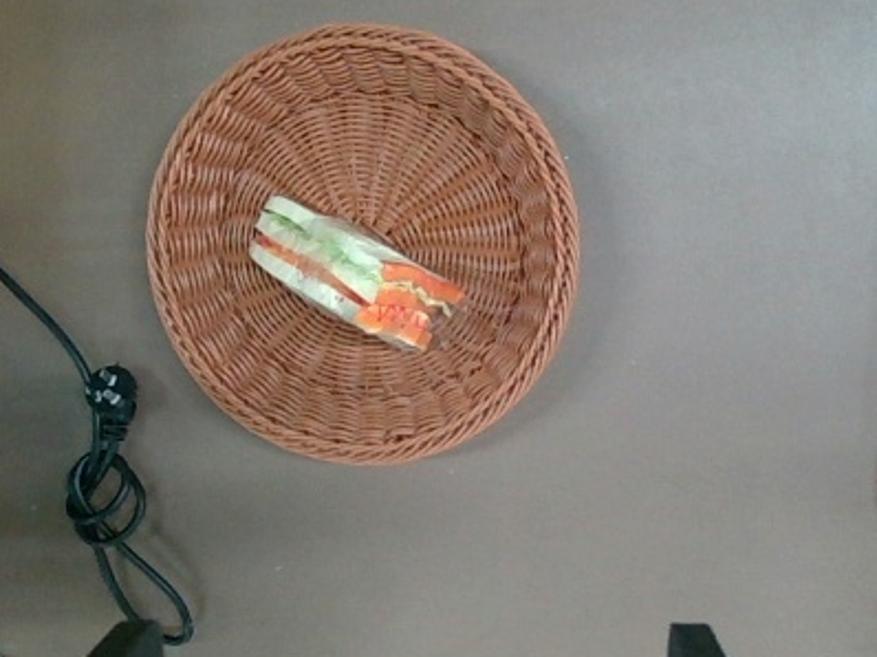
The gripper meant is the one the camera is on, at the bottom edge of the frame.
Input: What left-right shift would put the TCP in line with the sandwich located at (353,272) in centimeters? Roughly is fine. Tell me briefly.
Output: 7 cm left or so.
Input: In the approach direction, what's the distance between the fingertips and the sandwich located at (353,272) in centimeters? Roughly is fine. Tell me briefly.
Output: 37 cm ahead.
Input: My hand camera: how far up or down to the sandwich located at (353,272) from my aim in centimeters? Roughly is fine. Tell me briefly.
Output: Go 5 cm up.
